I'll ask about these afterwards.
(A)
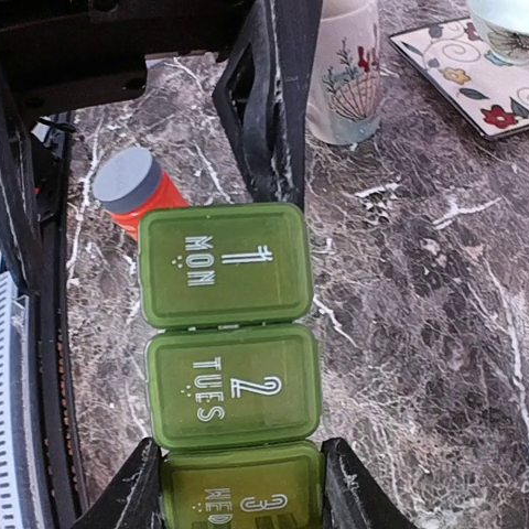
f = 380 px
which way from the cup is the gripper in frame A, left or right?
left

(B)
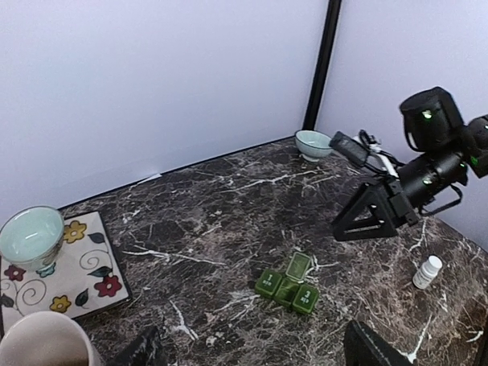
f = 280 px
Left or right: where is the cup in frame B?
left

